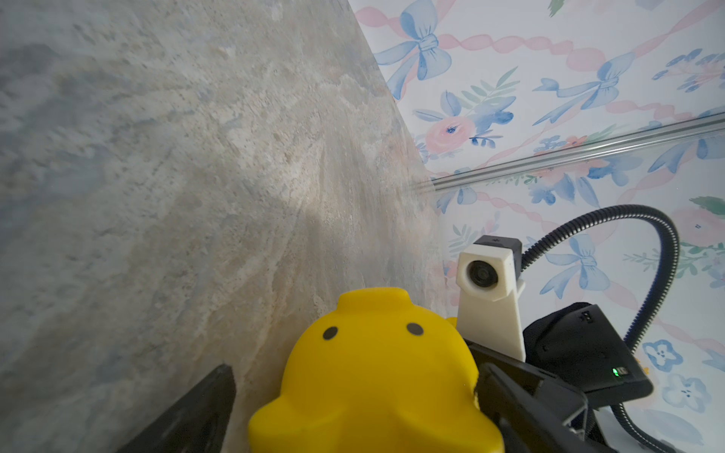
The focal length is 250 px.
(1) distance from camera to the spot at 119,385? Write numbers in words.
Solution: eight centimetres
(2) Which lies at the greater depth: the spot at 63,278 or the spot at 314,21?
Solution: the spot at 314,21
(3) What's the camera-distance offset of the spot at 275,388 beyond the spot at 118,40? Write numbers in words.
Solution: four centimetres
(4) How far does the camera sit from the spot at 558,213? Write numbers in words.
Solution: seventy-one centimetres
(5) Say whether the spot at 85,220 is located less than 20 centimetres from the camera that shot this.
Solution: yep
